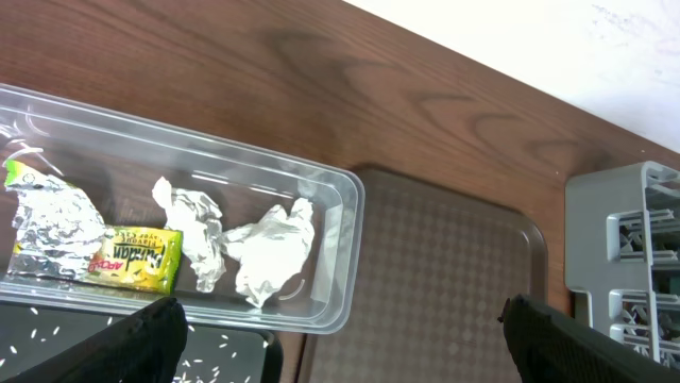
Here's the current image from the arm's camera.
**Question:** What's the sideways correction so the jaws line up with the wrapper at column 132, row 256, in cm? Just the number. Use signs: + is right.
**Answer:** -18.6

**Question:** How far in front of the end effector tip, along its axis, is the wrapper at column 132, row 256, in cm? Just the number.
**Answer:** 17.6

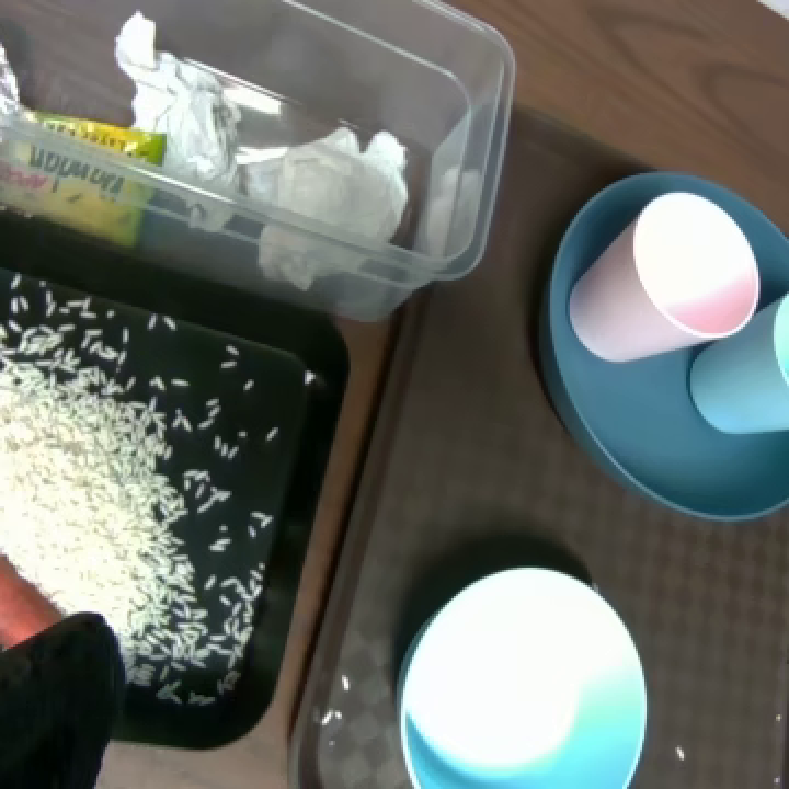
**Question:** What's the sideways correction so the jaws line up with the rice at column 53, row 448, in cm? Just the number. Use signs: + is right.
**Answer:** -17.1

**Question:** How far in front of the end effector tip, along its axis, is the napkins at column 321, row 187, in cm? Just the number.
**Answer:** 28.3

